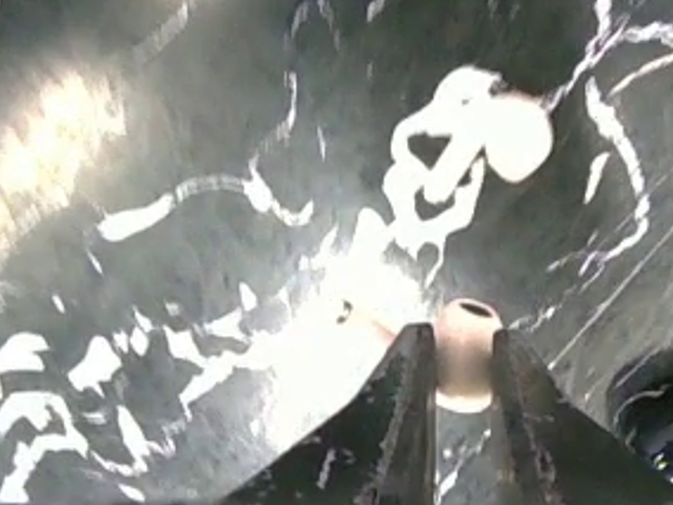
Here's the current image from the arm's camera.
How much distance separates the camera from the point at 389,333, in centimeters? 22.6
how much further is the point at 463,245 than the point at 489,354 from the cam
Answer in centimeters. 7.7
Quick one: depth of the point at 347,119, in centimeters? 21.3
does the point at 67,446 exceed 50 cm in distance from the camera no
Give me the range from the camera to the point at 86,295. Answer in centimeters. 23.4
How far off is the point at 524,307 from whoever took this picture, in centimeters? 21.9
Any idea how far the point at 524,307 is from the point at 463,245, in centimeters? 2.1
